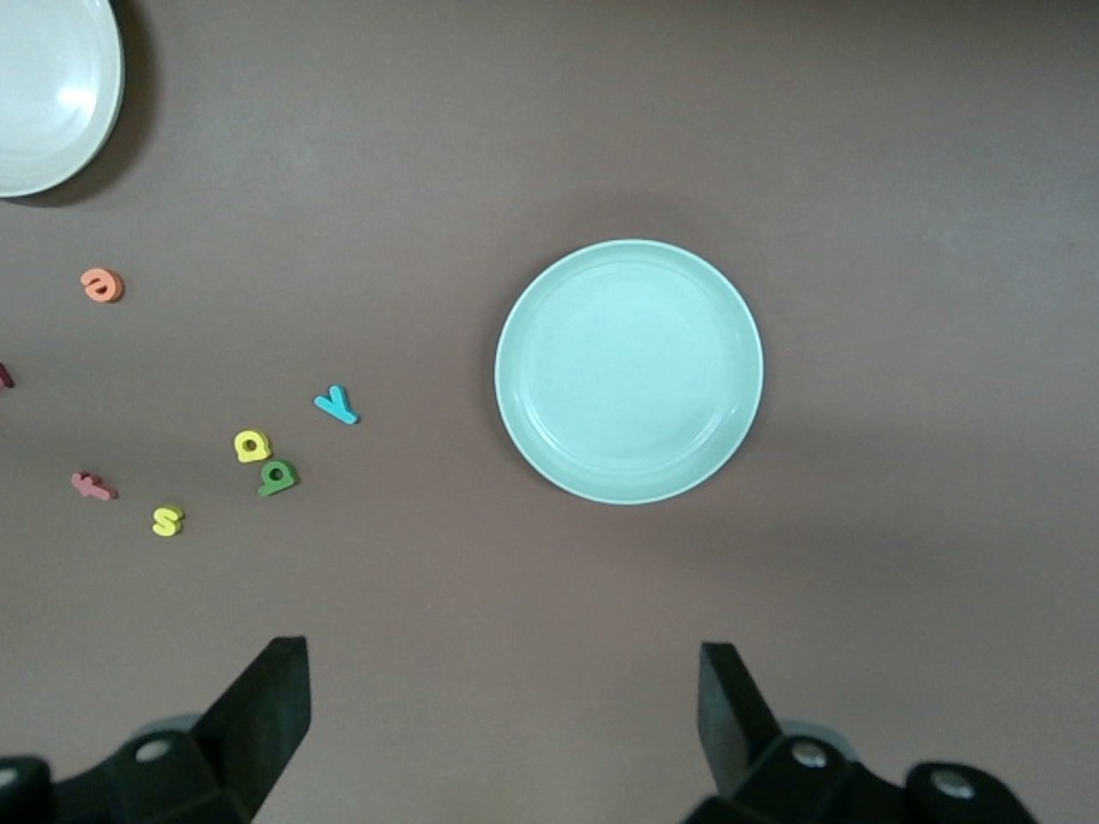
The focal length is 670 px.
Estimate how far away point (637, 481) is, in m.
0.53
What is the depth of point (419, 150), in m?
0.49
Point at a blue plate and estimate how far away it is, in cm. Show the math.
Pixel: (631, 352)
Opposite edges: (497, 372), (763, 372)
Size in the image = 763 - 497 = 266 px
Real size ≈ 19.8 cm
Depth = focal length · real size / size in the image = 670 · 19.8 / 266 = 49.9 cm
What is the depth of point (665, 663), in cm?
57.0
